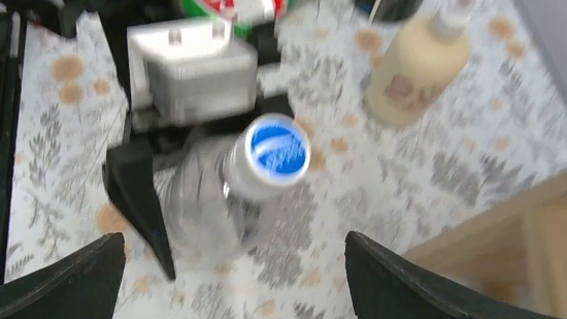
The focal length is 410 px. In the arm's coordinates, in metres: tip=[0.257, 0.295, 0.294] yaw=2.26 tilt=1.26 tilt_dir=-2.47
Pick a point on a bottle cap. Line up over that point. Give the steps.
Bottle cap: at (268, 160)
Spot straight below the gripper: (226, 315)
Gap right in the image: about 0.014 m
Gap up in the image: about 0.034 m
Image right, in the arm's axes = (cos(yaw), sin(yaw)) = (cos(2.26), sin(2.26)) = (-0.636, 0.772)
Image up, in the arm's axes = (-sin(yaw), cos(yaw)) = (-0.772, -0.636)
Move = gap right * image right + gap up * image up = 0.014 * (-0.636, 0.772) + 0.034 * (-0.772, -0.636) = (-0.035, -0.011) m
Goal = tip + move = (0.257, 0.295) + (-0.035, -0.011) = (0.222, 0.284) m
Distance to move = sqrt((-0.035)^2 + (-0.011)^2) = 0.037 m
Lined up to begin with (within 0.02 m)? 0.037 >= 0.02, so no
